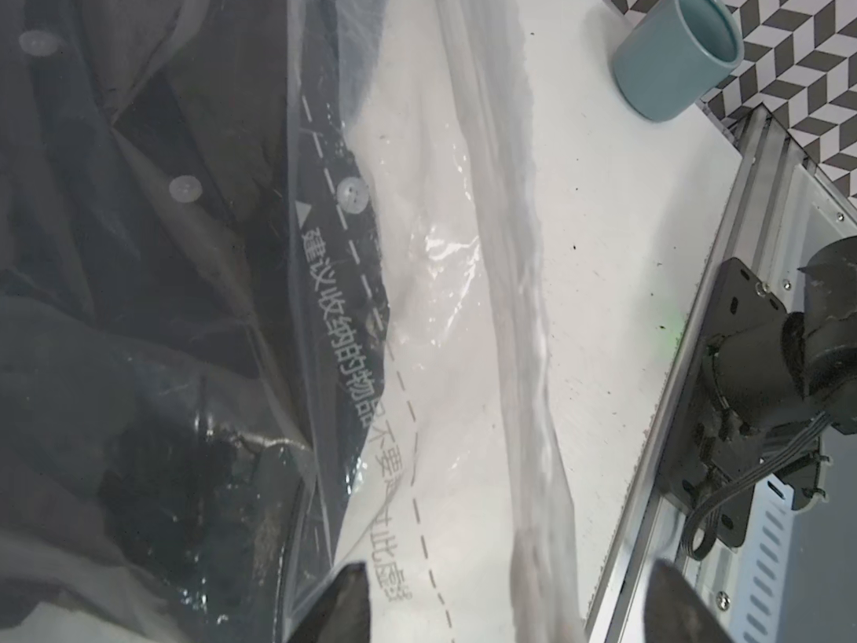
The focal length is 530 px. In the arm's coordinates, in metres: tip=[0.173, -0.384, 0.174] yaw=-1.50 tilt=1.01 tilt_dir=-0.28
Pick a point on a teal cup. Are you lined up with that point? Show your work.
Teal cup: at (674, 55)
Where the gripper would land if lowered straight down: (282, 541)
Offset right in the picture ≈ 0.229 m
Offset up in the picture ≈ 0.302 m
Picture right, in the arm's axes = (cos(yaw), sin(yaw)) = (cos(-1.50), sin(-1.50)) = (0.071, -0.997)
Picture up, in the arm's axes = (-sin(yaw), cos(yaw)) = (0.997, 0.071)
Move = offset right × picture right + offset up × picture up = 0.229 × (0.071, -0.997) + 0.302 × (0.997, 0.071) = (0.317, -0.207) m
Goal = tip + move = (0.173, -0.384) + (0.317, -0.207) = (0.490, -0.591) m
Length of the move = √(0.317² + (-0.207)²) = 0.379 m
Lined up (within 0.02 m)? 0.379 ≥ 0.02, so no
